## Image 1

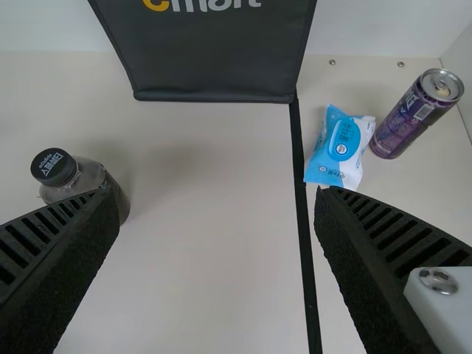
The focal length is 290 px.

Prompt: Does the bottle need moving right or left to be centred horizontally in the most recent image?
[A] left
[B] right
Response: [B]

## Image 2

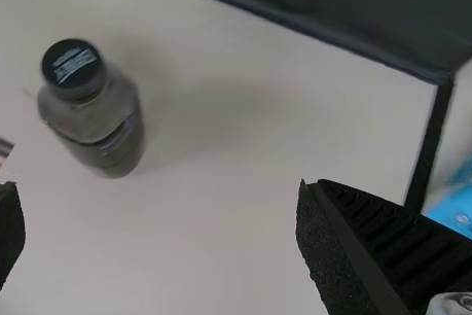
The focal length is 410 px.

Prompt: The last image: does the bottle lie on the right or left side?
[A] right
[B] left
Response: [B]

